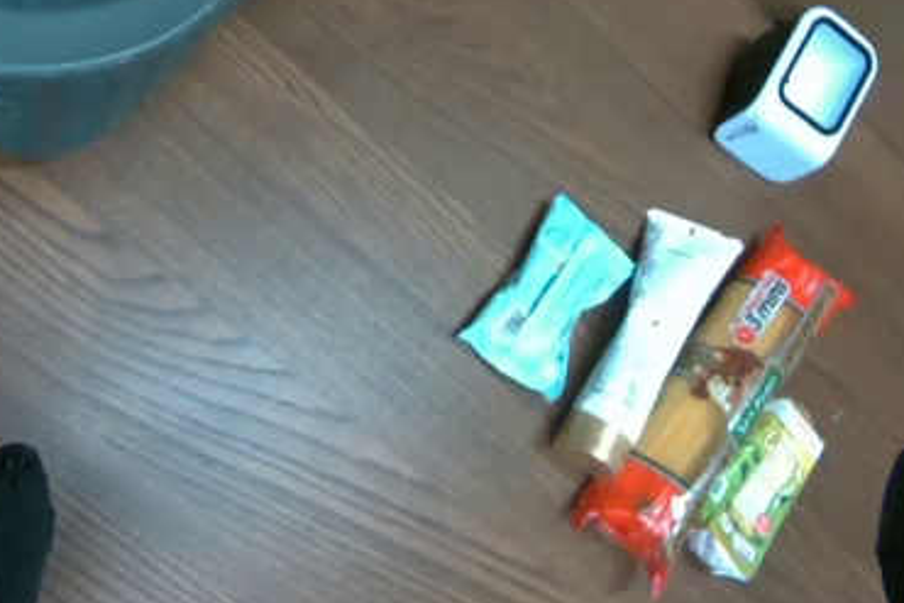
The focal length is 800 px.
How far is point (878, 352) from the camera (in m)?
0.72
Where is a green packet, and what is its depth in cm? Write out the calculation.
Position in the image: (753, 491)
Edge pixels: (712, 568), (800, 407)
Apparent size = sqrt((800 - 712)^2 + (568 - 407)^2) = 183 px
True size: about 13.9 cm
Distance = focal length * true size / apparent size = 800 * 13.9 / 183 = 60.8 cm
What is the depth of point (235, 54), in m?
0.51
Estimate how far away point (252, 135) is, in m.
0.51
